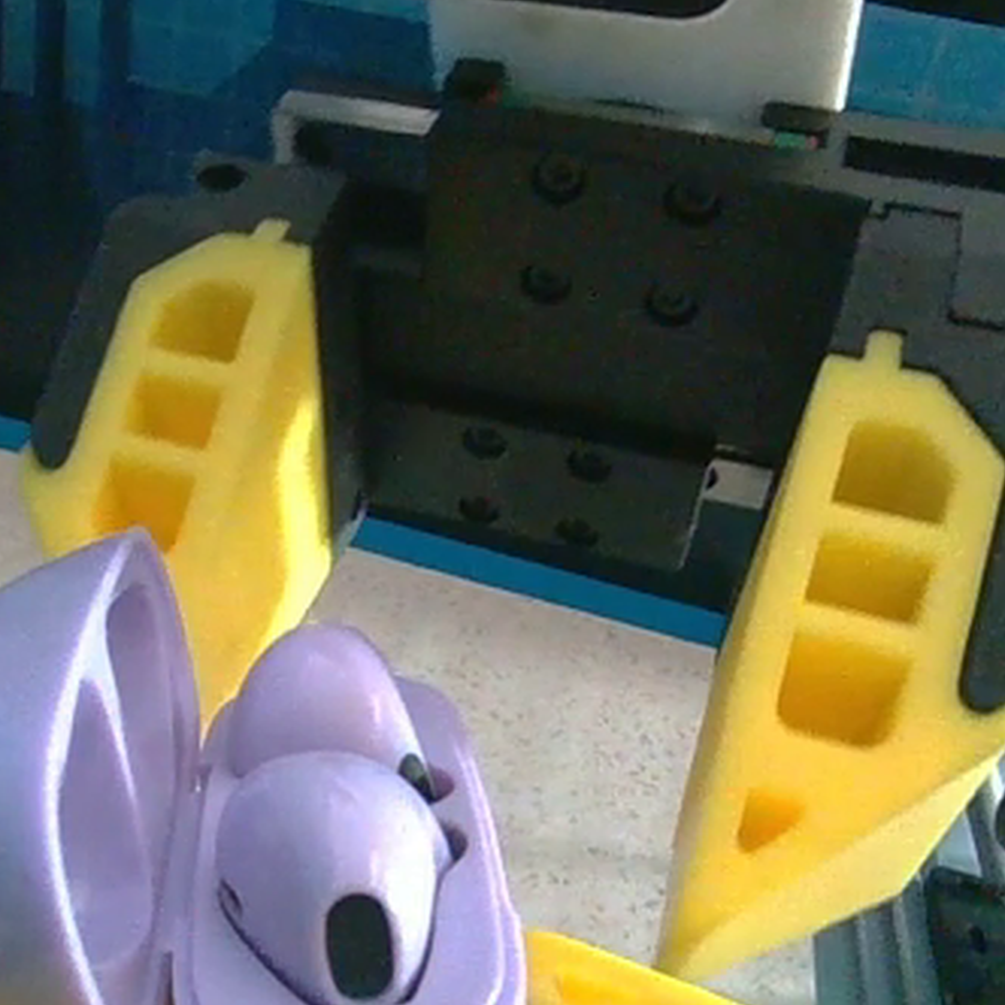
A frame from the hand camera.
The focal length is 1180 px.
To centre the lavender charging case near (46, 788) in the frame, would a right or left pan of the camera help? -> Left.
To push the earbud near (334, 855) off the farther of the photo's left and right edges, which side of it do I poke, right or left? -> Left.
